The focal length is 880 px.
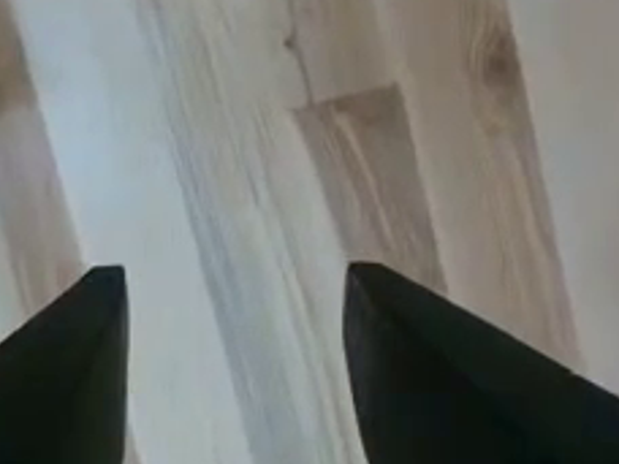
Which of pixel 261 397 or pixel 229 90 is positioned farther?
pixel 261 397

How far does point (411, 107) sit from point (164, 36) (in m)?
0.095

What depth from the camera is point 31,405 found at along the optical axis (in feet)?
0.224

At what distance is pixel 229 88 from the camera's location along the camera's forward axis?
1.064 feet

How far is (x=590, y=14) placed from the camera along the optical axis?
13.13 inches

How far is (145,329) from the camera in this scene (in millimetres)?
341

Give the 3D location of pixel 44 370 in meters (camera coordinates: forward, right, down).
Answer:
(0.075, -0.023, 0.012)

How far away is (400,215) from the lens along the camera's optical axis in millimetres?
342

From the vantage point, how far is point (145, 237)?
33.3cm

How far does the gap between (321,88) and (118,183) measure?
0.084m

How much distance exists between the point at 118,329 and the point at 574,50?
0.283 metres

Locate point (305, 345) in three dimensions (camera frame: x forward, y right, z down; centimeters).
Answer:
(35.0, -0.3, 4.3)

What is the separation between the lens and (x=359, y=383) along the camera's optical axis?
0.340 feet

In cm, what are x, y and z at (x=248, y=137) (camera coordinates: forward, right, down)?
(32.9, -2.4, -3.6)

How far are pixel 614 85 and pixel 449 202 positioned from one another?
0.238 feet

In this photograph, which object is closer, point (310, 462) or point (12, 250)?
point (12, 250)

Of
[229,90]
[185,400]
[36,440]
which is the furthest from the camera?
[185,400]

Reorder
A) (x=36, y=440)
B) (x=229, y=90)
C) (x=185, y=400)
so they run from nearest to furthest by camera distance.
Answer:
1. (x=36, y=440)
2. (x=229, y=90)
3. (x=185, y=400)

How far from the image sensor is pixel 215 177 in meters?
0.331

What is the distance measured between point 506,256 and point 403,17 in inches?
3.86

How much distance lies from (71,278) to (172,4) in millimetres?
112

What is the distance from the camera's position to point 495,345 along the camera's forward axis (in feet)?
0.282

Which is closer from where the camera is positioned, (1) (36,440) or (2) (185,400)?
(1) (36,440)
